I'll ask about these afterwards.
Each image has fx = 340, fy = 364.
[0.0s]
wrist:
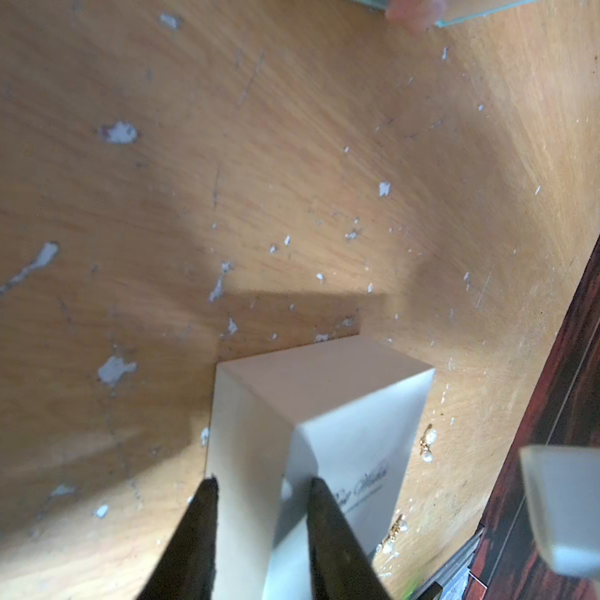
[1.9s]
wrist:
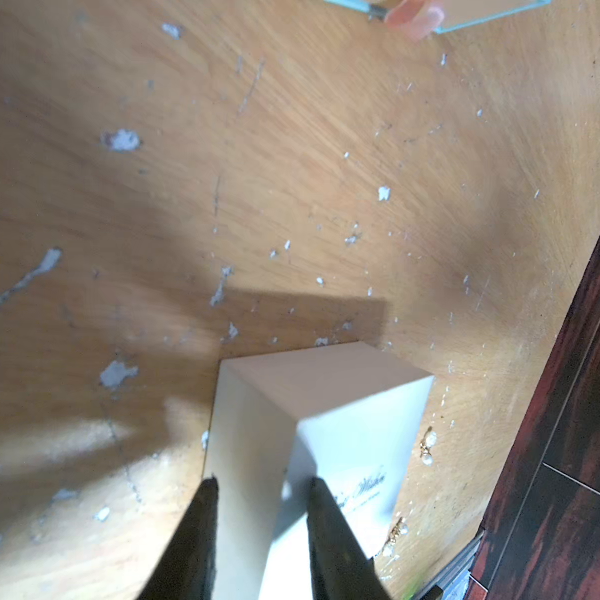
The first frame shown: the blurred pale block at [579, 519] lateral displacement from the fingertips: Right 3.4 in.
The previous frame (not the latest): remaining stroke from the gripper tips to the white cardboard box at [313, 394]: 0.5 in.
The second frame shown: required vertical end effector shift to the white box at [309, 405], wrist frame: Up 1.0 in.
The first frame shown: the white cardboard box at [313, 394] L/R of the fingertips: Right.
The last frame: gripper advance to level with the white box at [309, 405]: 0.2 in.
